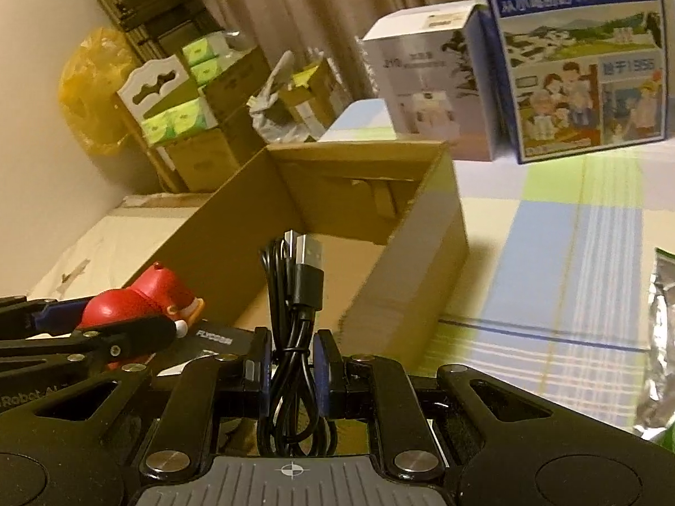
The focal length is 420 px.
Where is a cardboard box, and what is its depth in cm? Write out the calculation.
Location: (381, 205)
Opposite edges: (205, 203), (461, 265)
Span in the image = sqrt((461 - 205)^2 + (265 - 203)^2) = 263 px
Actual span: about 25.8 cm
Distance = focal length * actual span / span in the image = 420 * 25.8 / 263 = 41.2 cm
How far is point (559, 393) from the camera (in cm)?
25.7
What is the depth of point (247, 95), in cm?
131.3
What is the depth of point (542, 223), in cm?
38.5
